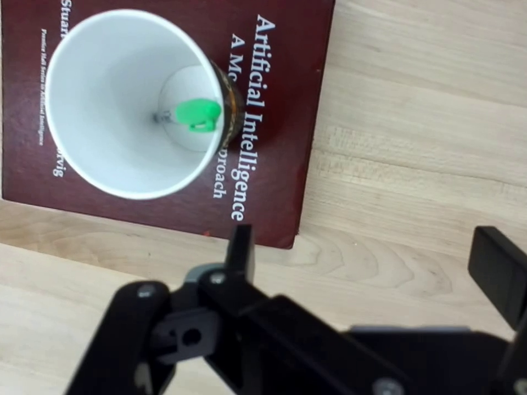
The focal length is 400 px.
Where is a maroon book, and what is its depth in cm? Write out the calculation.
Position in the image: (43, 182)
Endpoints: (3, 123), (314, 123)
Size in pixels = 314 - 3 = 311 px
True size ≈ 24.3 cm
Depth = focal length * true size / size in pixels = 400 * 24.3 / 311 = 31.3 cm
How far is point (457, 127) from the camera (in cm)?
31.4
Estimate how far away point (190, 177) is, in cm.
19.5
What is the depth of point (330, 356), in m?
0.078
